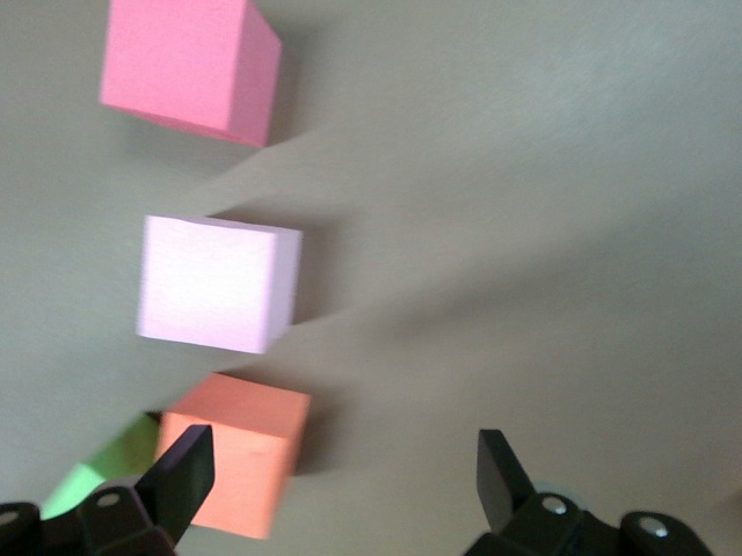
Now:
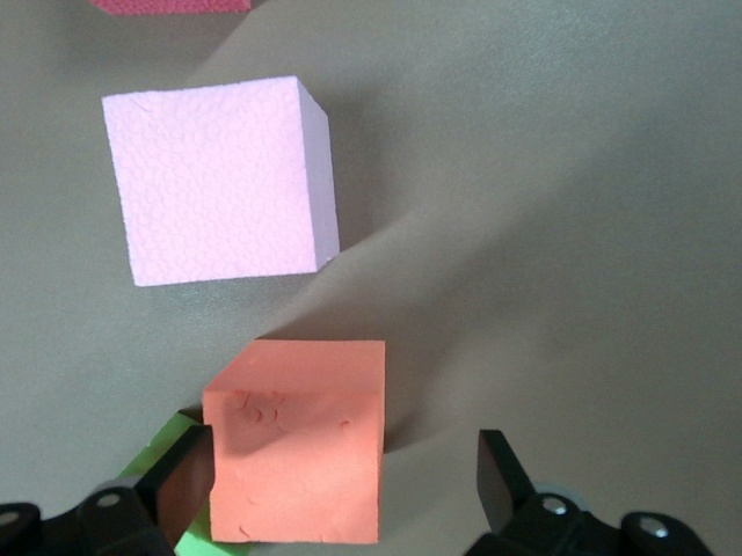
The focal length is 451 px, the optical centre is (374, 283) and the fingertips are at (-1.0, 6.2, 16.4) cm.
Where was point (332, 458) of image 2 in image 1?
[244, 475]
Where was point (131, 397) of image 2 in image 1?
[109, 393]
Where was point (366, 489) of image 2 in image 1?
[264, 501]
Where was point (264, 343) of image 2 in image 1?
[219, 378]
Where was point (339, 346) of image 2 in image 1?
[272, 392]
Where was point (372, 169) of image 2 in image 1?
[326, 274]
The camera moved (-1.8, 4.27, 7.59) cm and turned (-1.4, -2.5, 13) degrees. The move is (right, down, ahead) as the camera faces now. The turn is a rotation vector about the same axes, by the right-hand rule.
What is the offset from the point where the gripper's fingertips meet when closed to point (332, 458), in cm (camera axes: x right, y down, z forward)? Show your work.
Same point in image 1: (244, 475)
Lens distortion: small, but the shift is too small to rely on once the turn is undone
Estimated depth ≈ 15.6 cm
Right of the camera = (x − centre x) × depth ÷ focal length = (332 − 374) × 15.6 ÷ 451 = -1.5 cm
Down from the camera = (y − centre y) × depth ÷ focal length = (458 − 283) × 15.6 ÷ 451 = 6.1 cm
From the fingertips = (right, down, depth) − fingertips = (-1.5, 6.1, 15.6) − (-1.0, 6.2, 16.4) = (-0.5, -0.1, -0.8) cm
Is that point where the fingertips would close? yes
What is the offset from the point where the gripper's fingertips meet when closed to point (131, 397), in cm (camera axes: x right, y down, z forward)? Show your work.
Same point in image 1: (109, 393)
Lens distortion: small
With the camera's turn undone = (109, 393) rotated by (1.4, 2.5, -13) degrees = (165, 432)
Shift in y = 432 − 397 = 35 px
Pixels from centre = 432 − 283 = 149 px
Depth = (focal length × move down − pixels from centre × move ahead) ÷ shift = (451 × 4.27 − 149 × 7.59) ÷ 35 = (1925.77 − 1130.91) ÷ 35 = 794.86 ÷ 35 = 22.7 cm
Right of the camera ≈ -12.4 cm
Down from the camera ≈ 5.8 cm
From the fingertips = (right, down, depth) − fingertips = (-12.4, 5.8, 22.7) − (-1.0, 6.2, 16.4) = (-11.4, -0.4, 6.3) cm
Is that point where the fingertips would close? no
